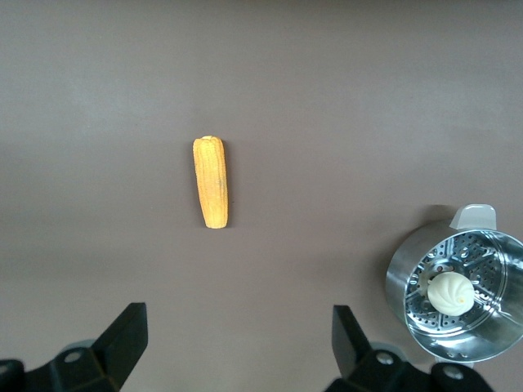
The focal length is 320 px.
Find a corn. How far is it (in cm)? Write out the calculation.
Location: (207, 149)
Edge pixels: (206, 135), (217, 228)
Size in the image = sqrt((217 - 206)^2 + (228 - 135)^2) = 94 px
True size: about 15.5 cm
Depth = focal length * true size / size in the image = 320 * 15.5 / 94 = 52.8 cm
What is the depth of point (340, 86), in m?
0.540
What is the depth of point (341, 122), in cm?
55.0
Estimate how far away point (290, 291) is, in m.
0.597
